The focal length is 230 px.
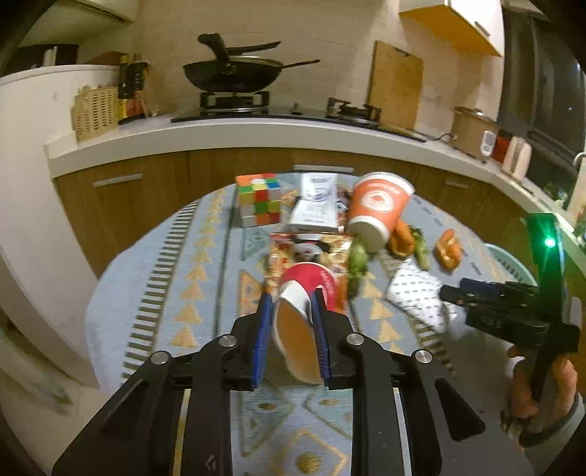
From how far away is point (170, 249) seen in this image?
259 mm

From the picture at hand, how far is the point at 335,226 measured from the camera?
0.808 feet

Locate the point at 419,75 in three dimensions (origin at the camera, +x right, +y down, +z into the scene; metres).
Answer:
(0.683, -0.898, 0.817)

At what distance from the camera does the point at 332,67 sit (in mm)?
787

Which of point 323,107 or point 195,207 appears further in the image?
point 323,107

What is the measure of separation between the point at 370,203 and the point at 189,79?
62.6 centimetres

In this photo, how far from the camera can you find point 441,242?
284 mm

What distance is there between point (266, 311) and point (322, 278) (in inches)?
2.13

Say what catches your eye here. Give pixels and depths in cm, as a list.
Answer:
- patterned tablecloth (153, 293): 20.4 cm
- crushed red-and-white paper cup (306, 293): 12.5 cm

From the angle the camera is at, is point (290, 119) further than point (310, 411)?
Yes

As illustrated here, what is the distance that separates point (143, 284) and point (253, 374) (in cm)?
21.4

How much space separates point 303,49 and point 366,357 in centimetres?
109.2

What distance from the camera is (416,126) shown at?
1.021m

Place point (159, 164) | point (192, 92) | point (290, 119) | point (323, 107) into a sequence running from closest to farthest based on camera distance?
point (159, 164), point (290, 119), point (192, 92), point (323, 107)

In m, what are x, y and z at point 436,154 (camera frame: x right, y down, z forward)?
(0.401, -0.247, 0.505)

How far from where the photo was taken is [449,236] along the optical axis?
0.930 ft

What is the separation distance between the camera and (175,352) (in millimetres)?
159

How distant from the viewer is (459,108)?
0.728 m
